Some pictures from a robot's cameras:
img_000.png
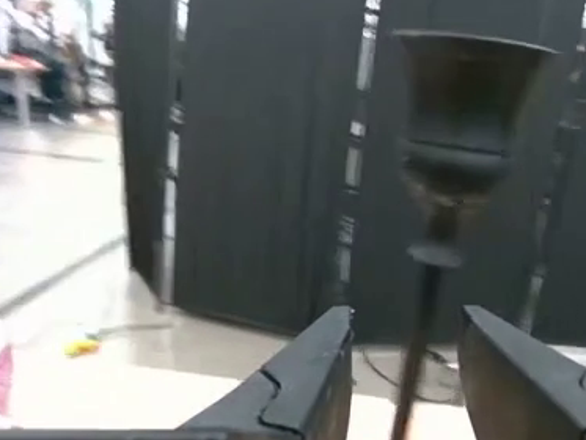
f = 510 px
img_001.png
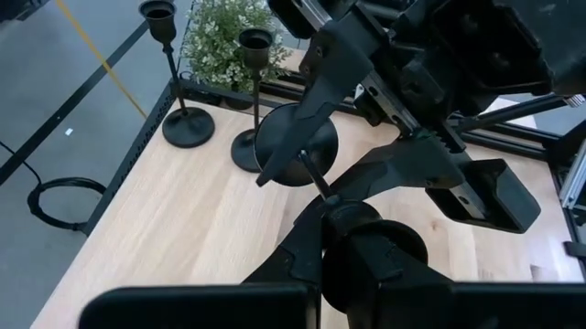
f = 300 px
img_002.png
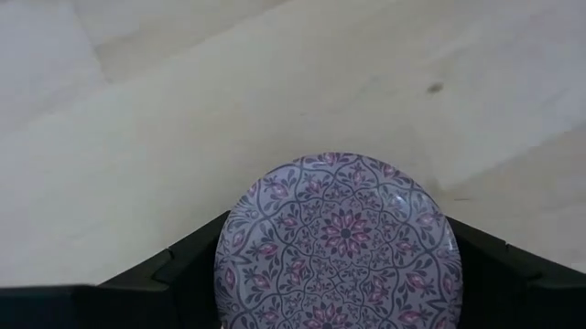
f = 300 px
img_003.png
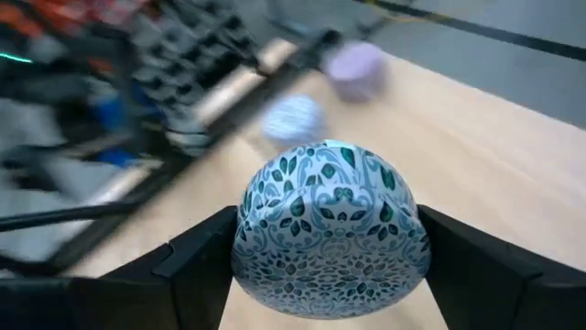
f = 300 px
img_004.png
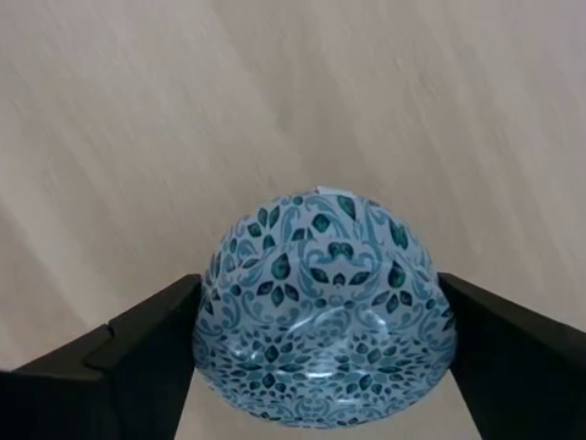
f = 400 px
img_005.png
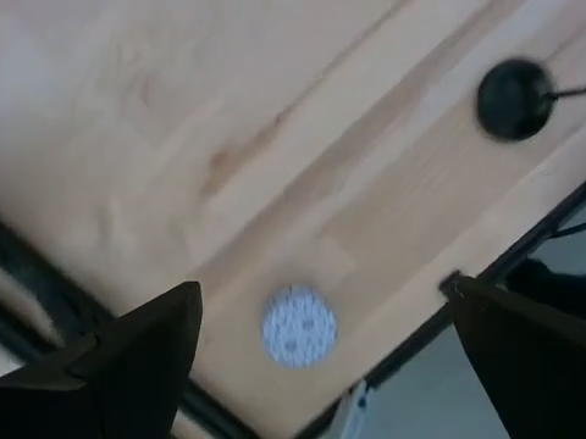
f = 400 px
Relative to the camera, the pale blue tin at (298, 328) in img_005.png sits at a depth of thirty-three centimetres.
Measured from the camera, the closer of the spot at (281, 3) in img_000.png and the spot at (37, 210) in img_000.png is the spot at (281, 3) in img_000.png.
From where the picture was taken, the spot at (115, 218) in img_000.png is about three hundred fifty-eight centimetres away.
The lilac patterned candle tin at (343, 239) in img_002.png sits seven centimetres from the camera.
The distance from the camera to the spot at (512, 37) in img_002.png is twelve centimetres.
